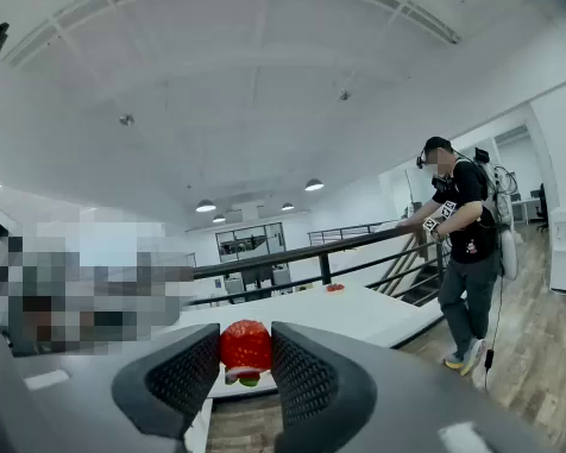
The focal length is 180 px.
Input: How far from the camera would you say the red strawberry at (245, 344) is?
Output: 0.085 metres
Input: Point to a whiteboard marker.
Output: I can't see the whiteboard marker here.
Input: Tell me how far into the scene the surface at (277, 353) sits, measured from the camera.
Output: 0.084 metres
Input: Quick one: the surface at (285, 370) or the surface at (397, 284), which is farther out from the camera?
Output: the surface at (397, 284)
